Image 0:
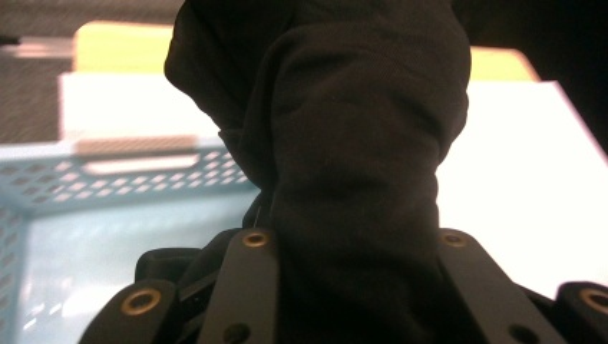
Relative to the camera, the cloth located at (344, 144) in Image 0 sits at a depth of 3 inches.
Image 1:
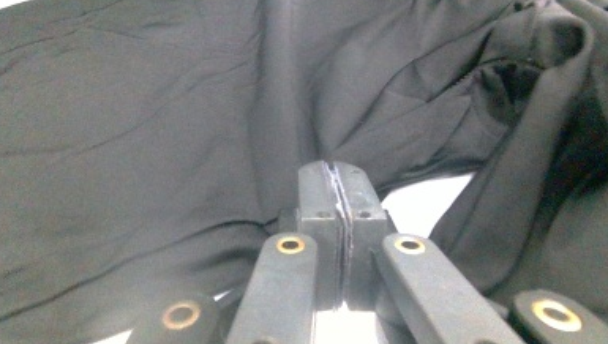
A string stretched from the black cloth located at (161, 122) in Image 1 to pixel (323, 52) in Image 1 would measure 4 inches.
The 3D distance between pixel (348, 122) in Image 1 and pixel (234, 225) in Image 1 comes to 3 inches.
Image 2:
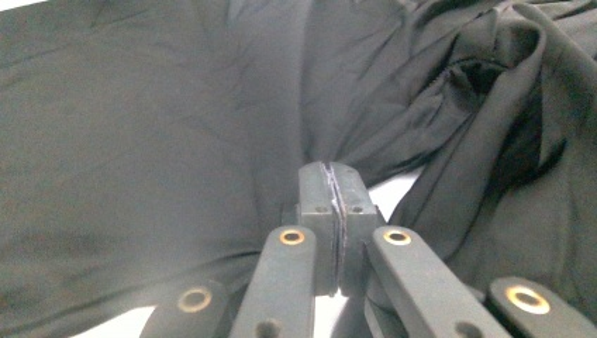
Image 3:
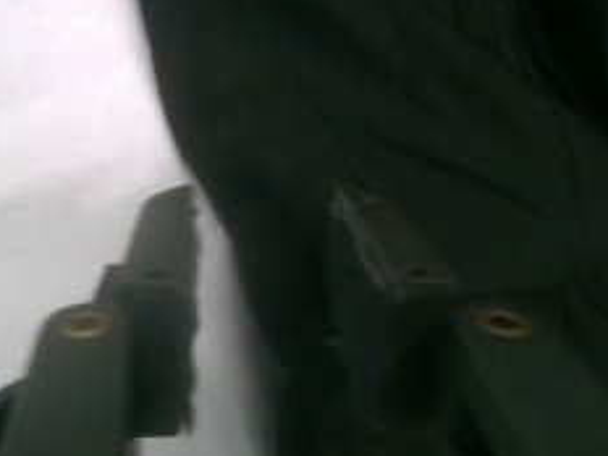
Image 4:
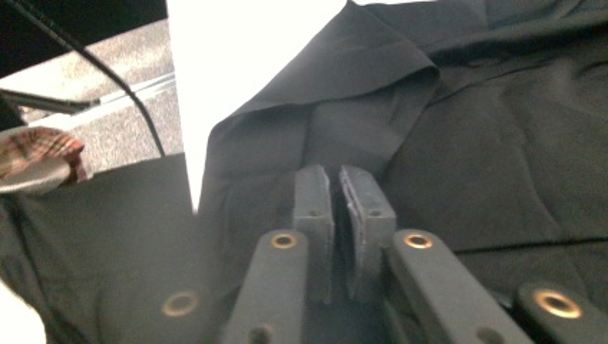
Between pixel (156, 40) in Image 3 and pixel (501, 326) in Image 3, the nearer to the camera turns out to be pixel (501, 326) in Image 3.
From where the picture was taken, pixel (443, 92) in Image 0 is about 3 inches away.
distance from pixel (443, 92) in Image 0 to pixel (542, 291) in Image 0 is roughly 18 inches
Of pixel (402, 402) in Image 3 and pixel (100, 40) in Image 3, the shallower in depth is pixel (402, 402) in Image 3.
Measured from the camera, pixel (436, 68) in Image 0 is 3 inches away.
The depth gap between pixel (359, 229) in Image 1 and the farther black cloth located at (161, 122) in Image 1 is 4 inches.
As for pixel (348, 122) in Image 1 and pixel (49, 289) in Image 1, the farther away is pixel (348, 122) in Image 1.
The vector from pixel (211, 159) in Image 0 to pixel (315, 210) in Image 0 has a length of 8 inches.
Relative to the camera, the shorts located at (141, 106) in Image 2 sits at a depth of 7 inches.
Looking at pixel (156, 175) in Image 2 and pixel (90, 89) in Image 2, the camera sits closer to pixel (156, 175) in Image 2.
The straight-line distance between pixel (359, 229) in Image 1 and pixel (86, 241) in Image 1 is 5 inches.
